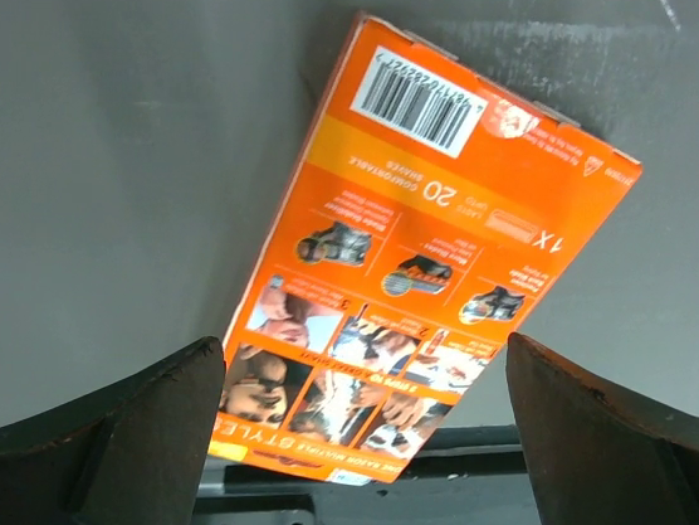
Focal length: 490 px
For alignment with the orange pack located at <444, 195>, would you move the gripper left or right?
Right!
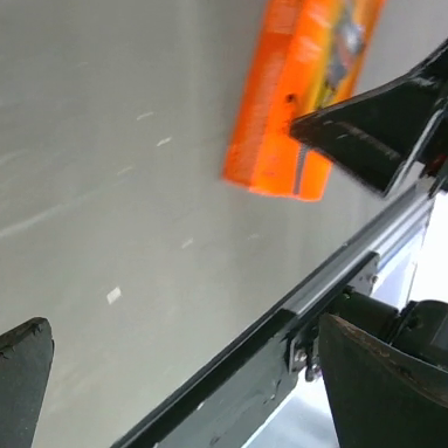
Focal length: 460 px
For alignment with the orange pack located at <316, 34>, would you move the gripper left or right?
Right!
